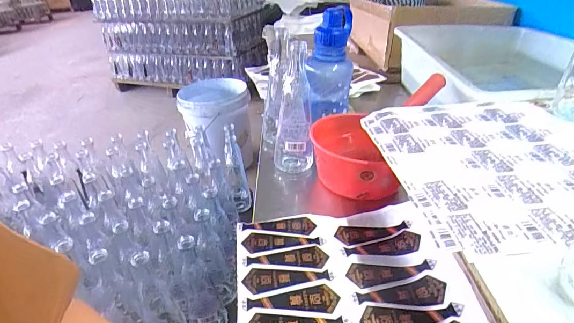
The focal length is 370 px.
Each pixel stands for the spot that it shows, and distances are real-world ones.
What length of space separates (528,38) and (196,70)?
7.289 ft

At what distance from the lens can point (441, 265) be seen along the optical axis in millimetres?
440

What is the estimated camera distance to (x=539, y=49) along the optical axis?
1.049 metres

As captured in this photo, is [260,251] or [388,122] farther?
[388,122]

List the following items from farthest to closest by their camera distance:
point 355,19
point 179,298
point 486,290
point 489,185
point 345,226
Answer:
point 355,19, point 179,298, point 345,226, point 489,185, point 486,290

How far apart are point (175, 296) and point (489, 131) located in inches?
23.38

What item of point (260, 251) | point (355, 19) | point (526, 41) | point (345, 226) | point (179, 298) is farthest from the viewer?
point (355, 19)

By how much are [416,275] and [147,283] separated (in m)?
0.481

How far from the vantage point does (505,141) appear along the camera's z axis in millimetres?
495

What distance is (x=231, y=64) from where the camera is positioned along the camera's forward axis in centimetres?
267.8

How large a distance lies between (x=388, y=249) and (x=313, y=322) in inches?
6.02

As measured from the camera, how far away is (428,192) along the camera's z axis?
401 millimetres

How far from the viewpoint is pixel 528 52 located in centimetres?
106.5

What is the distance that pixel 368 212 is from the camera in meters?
0.552

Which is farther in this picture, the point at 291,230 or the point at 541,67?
the point at 541,67

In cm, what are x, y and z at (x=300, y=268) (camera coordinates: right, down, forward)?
(1.6, 13.0, 45.1)

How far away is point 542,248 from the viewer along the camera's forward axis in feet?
1.053

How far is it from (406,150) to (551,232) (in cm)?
18.9

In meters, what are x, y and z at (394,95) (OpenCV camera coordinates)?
(0.301, -0.185, 1.043)

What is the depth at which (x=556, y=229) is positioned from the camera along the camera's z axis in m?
0.339

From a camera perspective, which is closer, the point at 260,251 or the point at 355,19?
the point at 260,251

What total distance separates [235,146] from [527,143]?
0.653 metres

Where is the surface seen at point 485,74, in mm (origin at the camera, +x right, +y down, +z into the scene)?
(590, -259, 1104)
